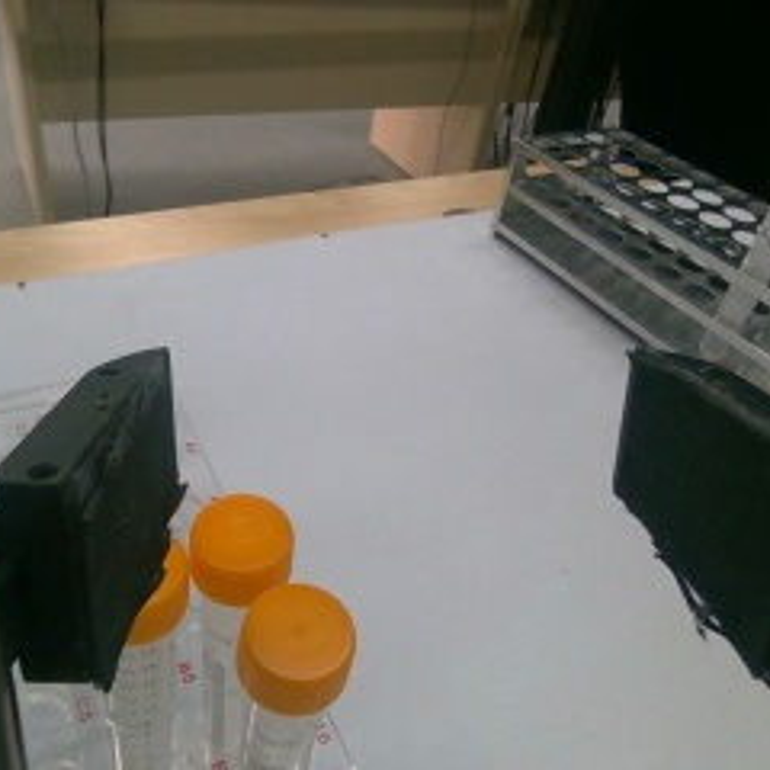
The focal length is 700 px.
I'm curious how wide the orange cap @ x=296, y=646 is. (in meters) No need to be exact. 0.02 m
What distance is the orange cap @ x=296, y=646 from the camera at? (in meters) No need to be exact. 0.12 m
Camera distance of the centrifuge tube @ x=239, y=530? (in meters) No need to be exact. 0.14 m
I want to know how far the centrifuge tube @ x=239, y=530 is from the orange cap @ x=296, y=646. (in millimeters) 26 mm
